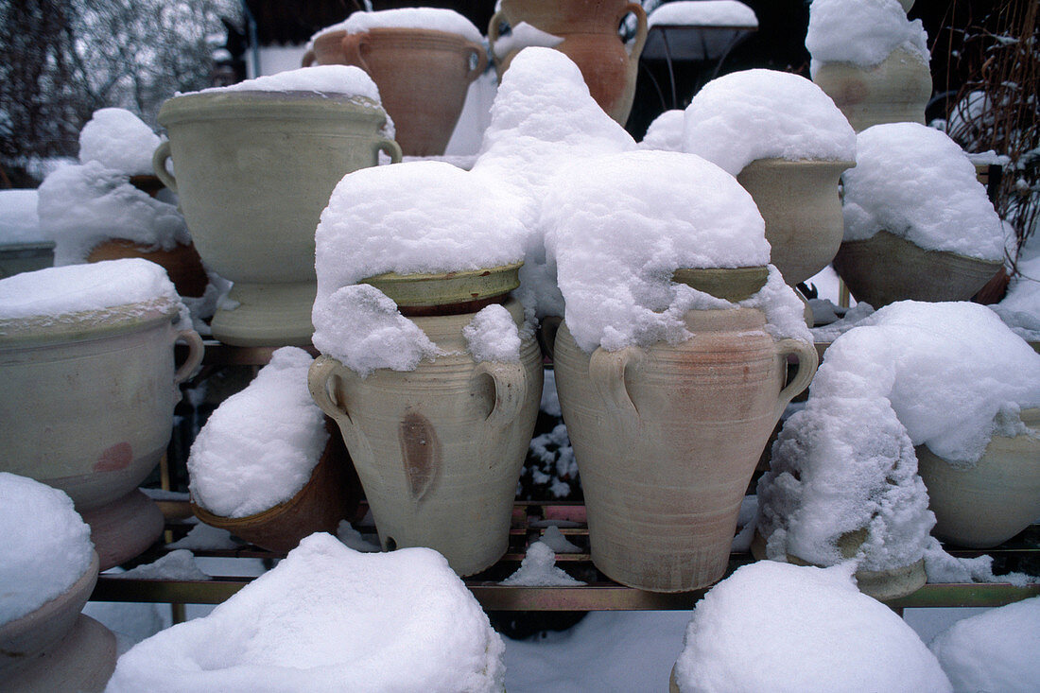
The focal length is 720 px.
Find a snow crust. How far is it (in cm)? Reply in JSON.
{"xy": [766, 121], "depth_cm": 103.7}
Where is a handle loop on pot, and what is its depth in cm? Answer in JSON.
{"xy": [803, 370], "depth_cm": 89.6}
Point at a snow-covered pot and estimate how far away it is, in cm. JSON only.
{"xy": [675, 440], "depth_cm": 87.9}
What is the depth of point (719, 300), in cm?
86.4
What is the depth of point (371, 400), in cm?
92.1
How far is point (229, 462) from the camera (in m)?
1.00
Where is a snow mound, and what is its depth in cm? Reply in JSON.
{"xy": [260, 441], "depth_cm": 101.7}
